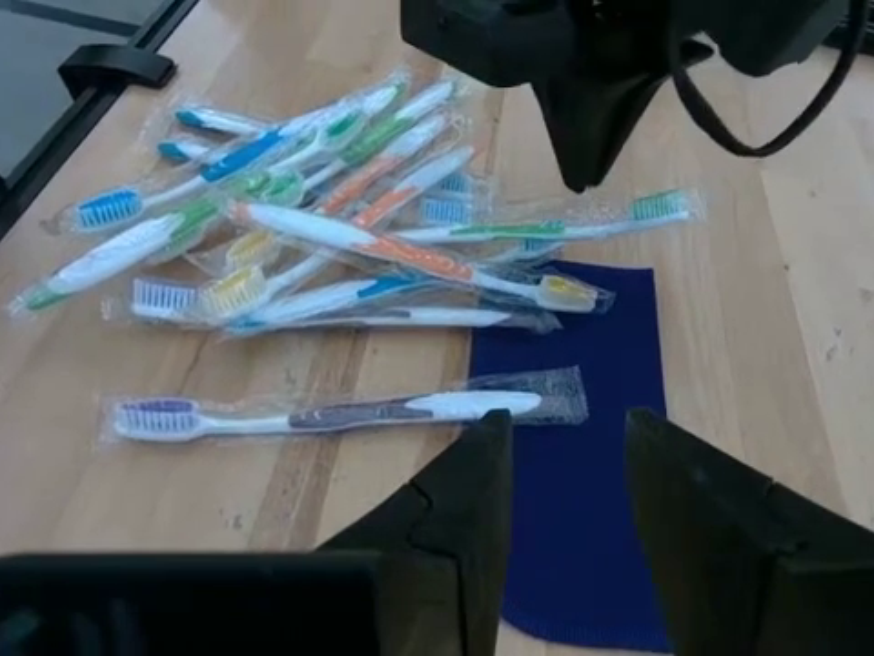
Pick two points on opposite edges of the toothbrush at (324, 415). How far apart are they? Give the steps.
Physical size ≈ 17.3 cm
Opposite edges: (113, 421), (532, 411)
Size in the image = √((532 − 113)² + (421 − 411)²) = 419 px
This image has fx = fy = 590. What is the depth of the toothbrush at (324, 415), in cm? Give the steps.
Depth = focal length × physical size ÷ size in the image = 590 × 17.3 ÷ 419 = 24.4 cm
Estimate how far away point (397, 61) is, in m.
0.421
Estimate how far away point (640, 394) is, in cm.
28.9
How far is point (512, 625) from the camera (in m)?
0.221
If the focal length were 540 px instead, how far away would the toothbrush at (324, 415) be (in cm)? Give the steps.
Depth = focal length × physical size ÷ size in the image = 540 × 17.3 ÷ 419 = 22.3 cm
